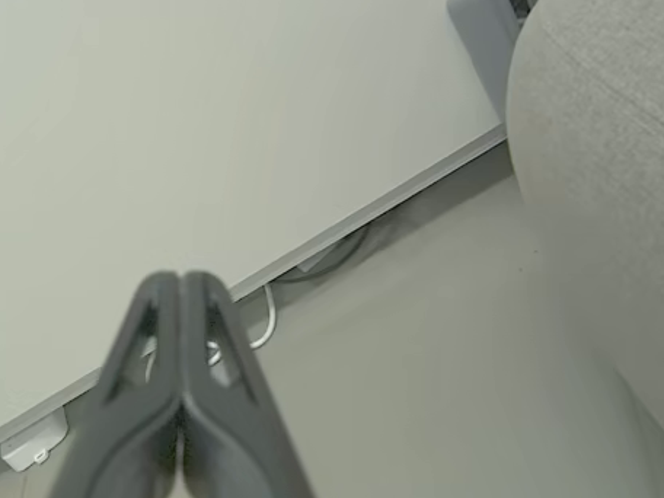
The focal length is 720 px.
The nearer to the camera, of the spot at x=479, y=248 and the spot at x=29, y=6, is the spot at x=29, y=6.
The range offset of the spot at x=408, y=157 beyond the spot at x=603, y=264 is 42.2 centimeters.
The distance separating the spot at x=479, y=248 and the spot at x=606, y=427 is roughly 25.5 centimeters.
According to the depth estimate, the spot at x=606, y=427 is 61.5 centimeters from the camera.
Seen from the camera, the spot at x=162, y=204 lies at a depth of 75.0 centimeters.
